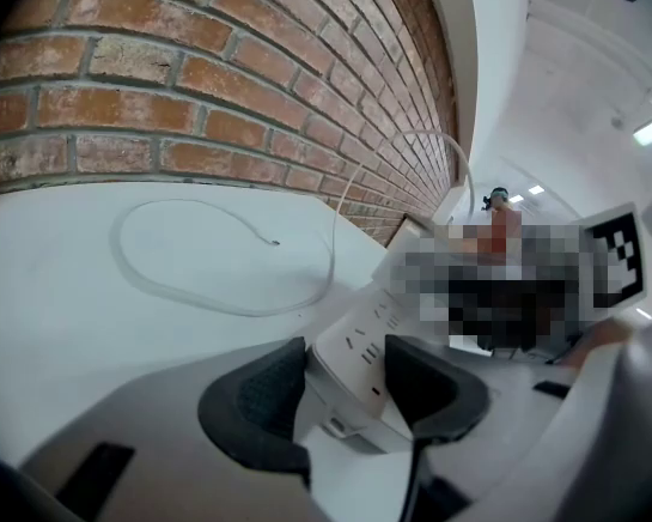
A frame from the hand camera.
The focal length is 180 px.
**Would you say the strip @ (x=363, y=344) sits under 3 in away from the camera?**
No

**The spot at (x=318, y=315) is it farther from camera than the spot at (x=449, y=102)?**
No

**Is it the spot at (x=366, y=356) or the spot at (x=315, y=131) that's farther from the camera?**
The more distant is the spot at (x=315, y=131).

